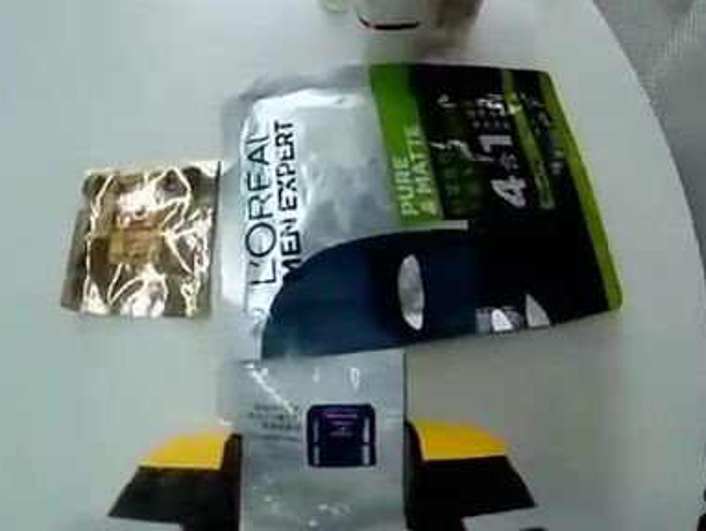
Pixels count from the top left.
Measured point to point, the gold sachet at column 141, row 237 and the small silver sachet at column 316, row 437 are 9.9 centimetres apart.
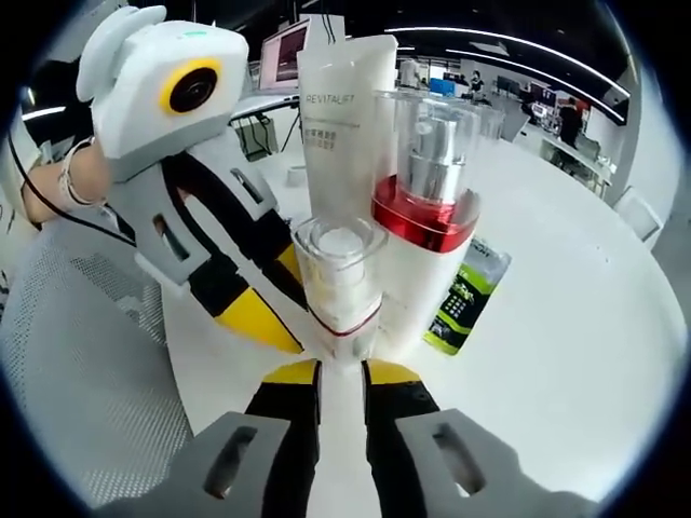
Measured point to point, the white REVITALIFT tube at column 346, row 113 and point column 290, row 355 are 16.5 centimetres apart.
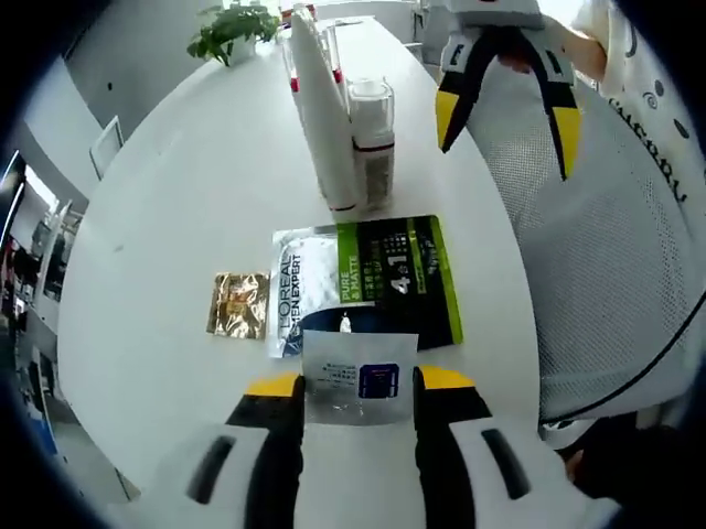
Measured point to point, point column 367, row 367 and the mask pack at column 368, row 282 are 8.3 centimetres apart.
